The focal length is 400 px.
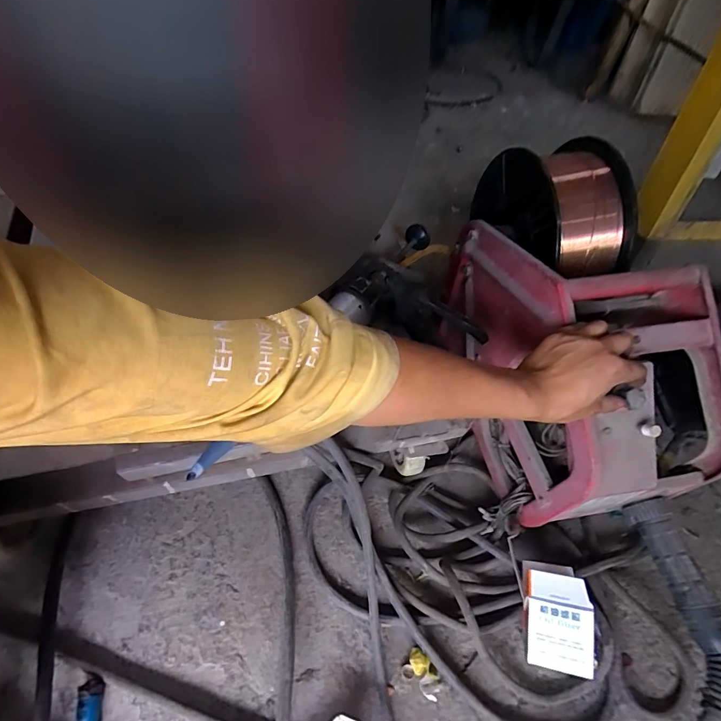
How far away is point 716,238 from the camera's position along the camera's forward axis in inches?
37.38

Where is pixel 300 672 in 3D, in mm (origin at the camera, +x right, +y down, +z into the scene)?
(-80, 413, 485)

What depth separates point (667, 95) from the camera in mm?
1450

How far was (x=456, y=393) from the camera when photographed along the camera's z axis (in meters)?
0.32

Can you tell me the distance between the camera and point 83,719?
40.1cm

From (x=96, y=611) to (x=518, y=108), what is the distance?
170.5cm

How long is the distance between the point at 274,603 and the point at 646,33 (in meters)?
1.82

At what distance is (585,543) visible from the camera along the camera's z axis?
63.3 cm

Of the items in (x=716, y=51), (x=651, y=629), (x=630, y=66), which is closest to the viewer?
(x=651, y=629)

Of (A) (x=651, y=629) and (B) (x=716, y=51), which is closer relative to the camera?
(A) (x=651, y=629)

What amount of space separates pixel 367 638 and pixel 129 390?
0.52 m

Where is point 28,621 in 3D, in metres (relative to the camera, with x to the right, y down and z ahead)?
(-0.449, 0.353, 0.464)

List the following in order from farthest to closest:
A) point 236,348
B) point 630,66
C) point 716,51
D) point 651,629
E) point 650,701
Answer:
point 630,66 → point 716,51 → point 651,629 → point 650,701 → point 236,348

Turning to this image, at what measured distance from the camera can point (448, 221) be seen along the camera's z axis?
115.1cm

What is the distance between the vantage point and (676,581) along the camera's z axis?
19.15 inches

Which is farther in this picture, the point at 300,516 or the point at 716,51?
the point at 716,51

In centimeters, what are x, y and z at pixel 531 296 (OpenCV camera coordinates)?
(20.1, -7.3, 51.6)

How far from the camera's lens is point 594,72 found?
1.55m

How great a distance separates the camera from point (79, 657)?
45.1cm

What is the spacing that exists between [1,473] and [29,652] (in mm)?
279

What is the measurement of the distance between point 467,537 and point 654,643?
0.957 feet

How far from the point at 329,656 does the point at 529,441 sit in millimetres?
395

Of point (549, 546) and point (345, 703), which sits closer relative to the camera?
point (345, 703)
